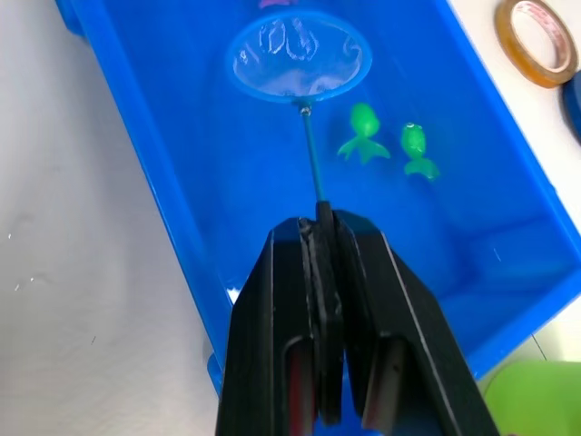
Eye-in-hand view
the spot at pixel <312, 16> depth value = 0.18 m
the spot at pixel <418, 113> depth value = 0.22 m
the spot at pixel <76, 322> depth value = 0.16 m
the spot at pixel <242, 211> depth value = 0.19 m
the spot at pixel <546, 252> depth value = 0.19 m
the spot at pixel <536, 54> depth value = 0.35 m
